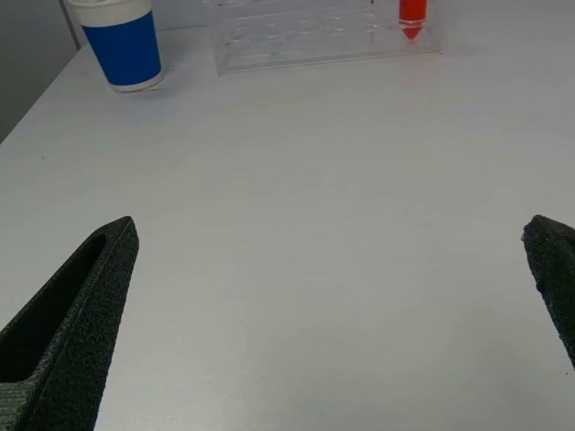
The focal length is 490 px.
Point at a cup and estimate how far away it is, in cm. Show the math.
Pixel: (117, 20)
Edge pixels: (90, 43), (155, 31)
Size in pixels = √((155 - 90)² + (43 - 31)²) = 66 px
Real size ≈ 6.5 cm
Distance from the camera = focal length × real size / size in pixels = 490 × 6.5 / 66 = 48.3 cm
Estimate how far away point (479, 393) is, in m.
0.233
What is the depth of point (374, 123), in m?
0.422
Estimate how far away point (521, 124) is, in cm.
39.7
